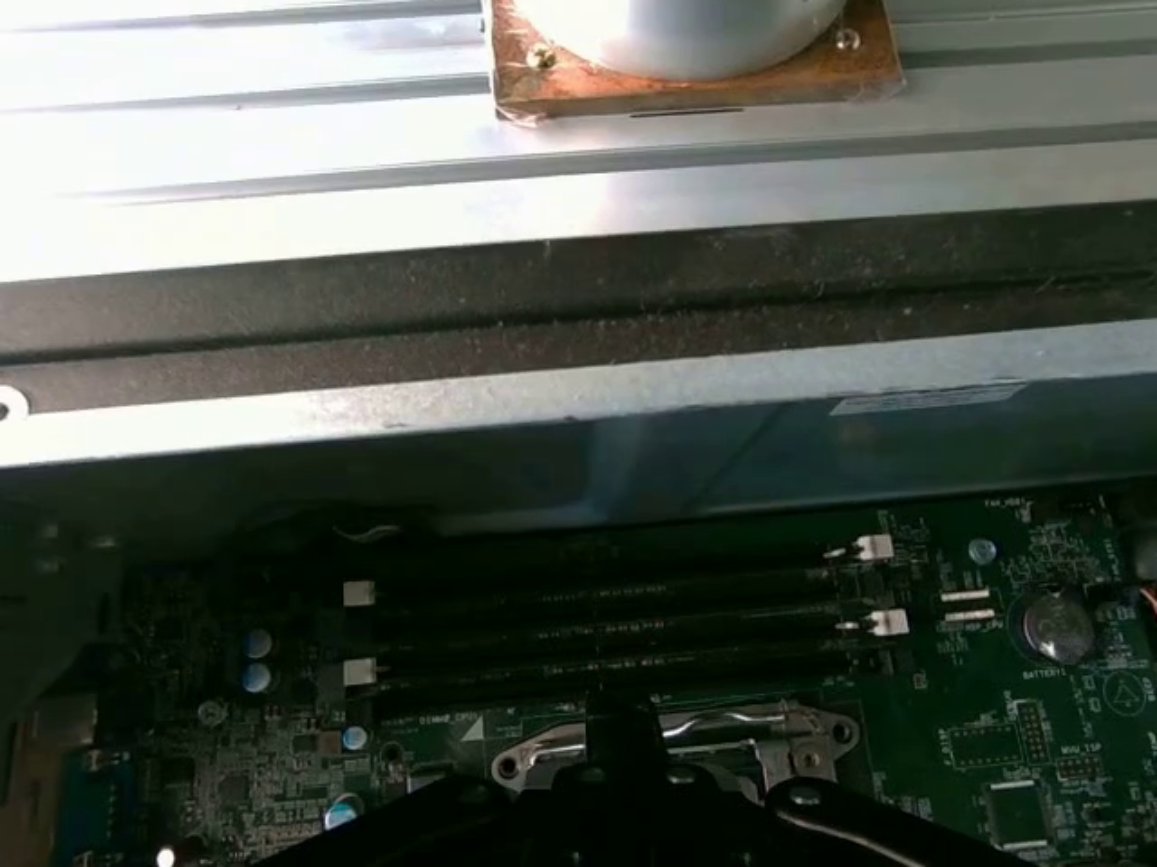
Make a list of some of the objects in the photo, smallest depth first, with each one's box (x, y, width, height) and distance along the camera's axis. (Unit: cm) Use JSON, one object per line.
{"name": "green motherboard", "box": [56, 493, 1101, 374], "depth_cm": 20.4}
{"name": "brown square plate", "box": [488, 0, 416, 123], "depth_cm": 26.9}

